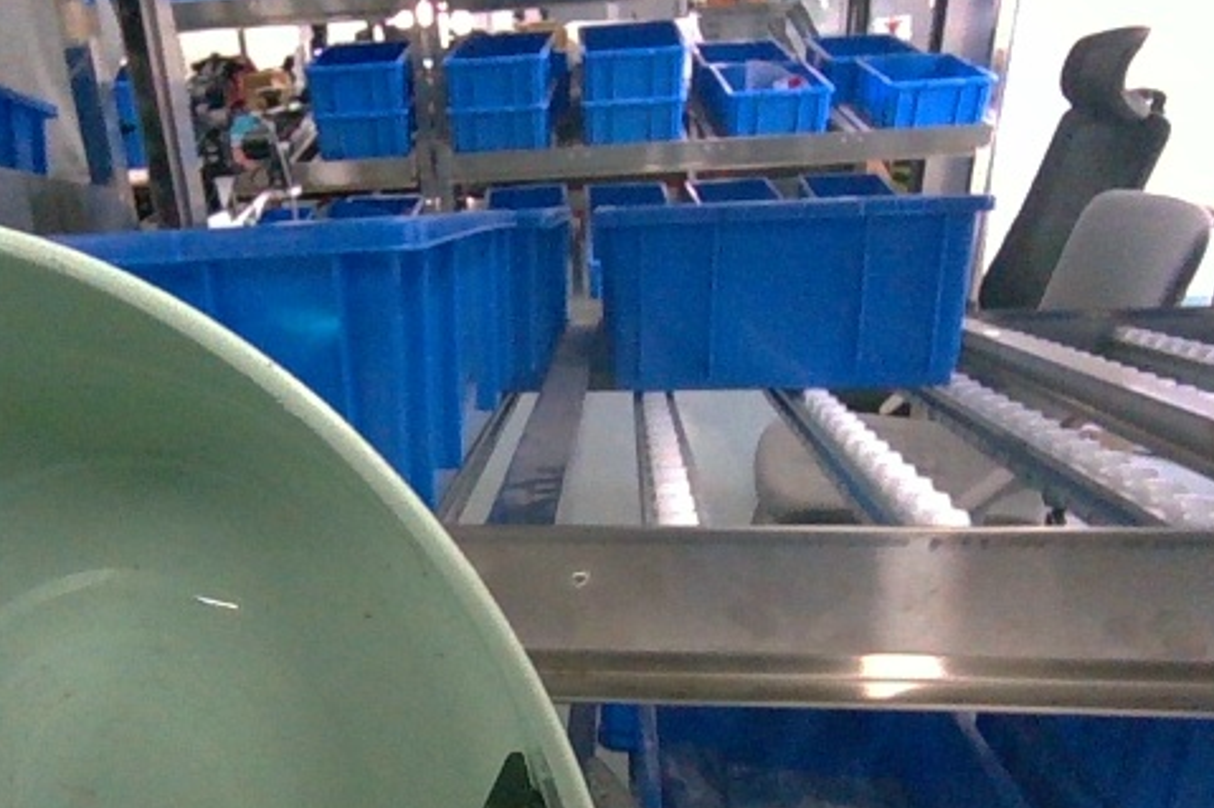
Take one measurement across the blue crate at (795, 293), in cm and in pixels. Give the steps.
Real span ≈ 31.6 cm
Edge pixels: (605, 298), (968, 290)
Span in pixels = √((968 − 605)² + (298 − 290)²) = 363 px
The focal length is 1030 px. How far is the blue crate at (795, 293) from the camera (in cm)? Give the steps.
Distance = focal length × real span ÷ span in pixels = 1030 × 31.6 ÷ 363 = 89.7 cm
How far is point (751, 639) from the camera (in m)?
0.529
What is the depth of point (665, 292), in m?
0.912
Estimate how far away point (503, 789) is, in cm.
8.4
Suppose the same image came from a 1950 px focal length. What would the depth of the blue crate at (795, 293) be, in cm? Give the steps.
Distance = focal length × real span ÷ span in pixels = 1950 × 31.6 ÷ 363 = 169.8 cm
